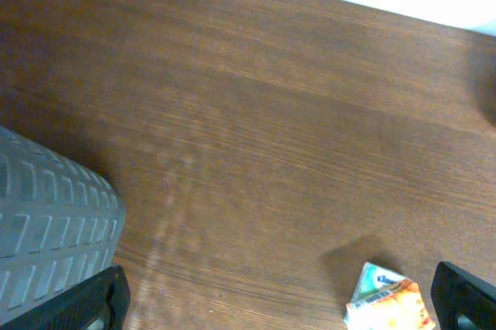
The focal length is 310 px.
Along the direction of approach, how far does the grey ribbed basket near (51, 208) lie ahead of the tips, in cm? 11.8 cm
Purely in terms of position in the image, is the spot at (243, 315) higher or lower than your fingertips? lower
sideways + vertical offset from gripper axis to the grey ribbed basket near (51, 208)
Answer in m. 0.168 m left; 0.050 m down
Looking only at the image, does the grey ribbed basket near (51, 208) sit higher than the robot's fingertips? yes
